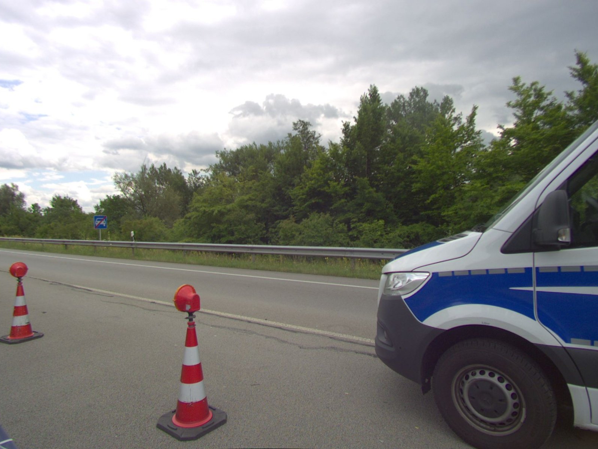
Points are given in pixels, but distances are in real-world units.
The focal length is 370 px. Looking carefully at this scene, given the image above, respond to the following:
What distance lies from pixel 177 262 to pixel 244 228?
479cm

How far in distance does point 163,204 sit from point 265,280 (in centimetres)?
4258

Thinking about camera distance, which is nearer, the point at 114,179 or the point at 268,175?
the point at 268,175

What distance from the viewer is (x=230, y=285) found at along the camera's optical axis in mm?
9502

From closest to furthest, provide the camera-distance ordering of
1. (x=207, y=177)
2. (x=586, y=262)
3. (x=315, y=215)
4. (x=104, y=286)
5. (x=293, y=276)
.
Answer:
1. (x=586, y=262)
2. (x=104, y=286)
3. (x=293, y=276)
4. (x=315, y=215)
5. (x=207, y=177)

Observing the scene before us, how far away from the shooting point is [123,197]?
4990 centimetres

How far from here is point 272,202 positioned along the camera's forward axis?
2141 cm

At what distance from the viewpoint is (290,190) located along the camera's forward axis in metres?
21.2

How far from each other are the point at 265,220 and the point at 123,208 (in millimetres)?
38608

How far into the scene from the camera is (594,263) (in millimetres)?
2182

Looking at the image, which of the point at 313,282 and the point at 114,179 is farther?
the point at 114,179

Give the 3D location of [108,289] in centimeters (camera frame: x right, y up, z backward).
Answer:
(-468, -156, -883)

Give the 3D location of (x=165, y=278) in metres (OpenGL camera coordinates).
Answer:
(-3.94, -1.55, -10.71)

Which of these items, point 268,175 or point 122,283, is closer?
point 122,283

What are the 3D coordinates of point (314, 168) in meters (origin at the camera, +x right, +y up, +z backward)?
(0.80, 2.87, -19.75)

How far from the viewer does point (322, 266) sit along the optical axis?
13.1 metres

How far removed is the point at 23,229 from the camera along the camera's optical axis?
193 feet

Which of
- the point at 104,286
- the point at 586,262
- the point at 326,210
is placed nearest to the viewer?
the point at 586,262

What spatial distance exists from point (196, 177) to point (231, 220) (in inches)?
2456

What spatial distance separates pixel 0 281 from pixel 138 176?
134 ft

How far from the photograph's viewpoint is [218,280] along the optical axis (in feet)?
33.5

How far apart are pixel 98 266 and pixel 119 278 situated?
4731 millimetres

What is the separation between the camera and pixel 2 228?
56456 mm
